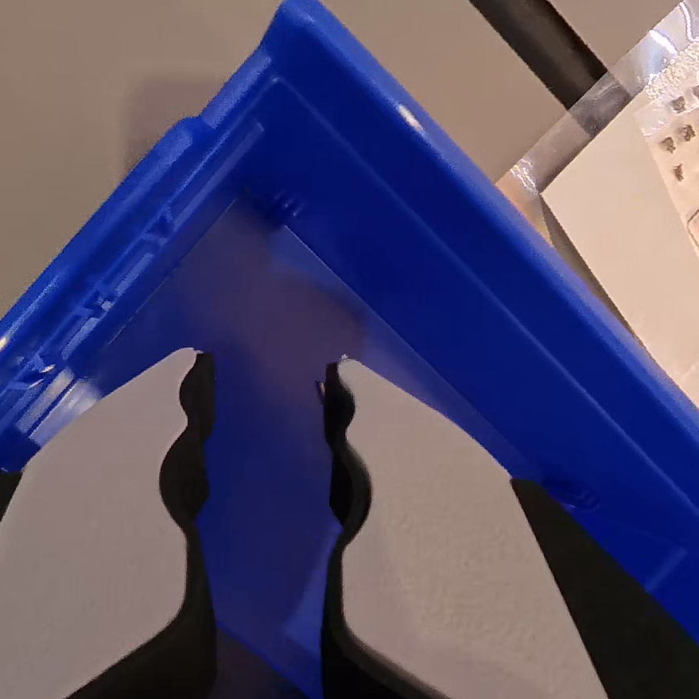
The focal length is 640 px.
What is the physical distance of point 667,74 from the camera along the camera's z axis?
274 mm

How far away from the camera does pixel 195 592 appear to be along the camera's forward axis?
70mm

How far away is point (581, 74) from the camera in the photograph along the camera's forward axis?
26.5 cm

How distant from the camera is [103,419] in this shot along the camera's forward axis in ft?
0.32

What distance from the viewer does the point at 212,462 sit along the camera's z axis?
22.6 centimetres

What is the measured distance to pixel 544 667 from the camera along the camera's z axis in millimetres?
67

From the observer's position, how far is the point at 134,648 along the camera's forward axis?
2.44 inches

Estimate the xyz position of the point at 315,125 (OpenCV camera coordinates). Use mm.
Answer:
(-10, -51, 157)

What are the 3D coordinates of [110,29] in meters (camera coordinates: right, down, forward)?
(-0.081, -0.103, 0.214)

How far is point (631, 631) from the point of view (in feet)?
0.24

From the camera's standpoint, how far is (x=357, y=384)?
0.12 m
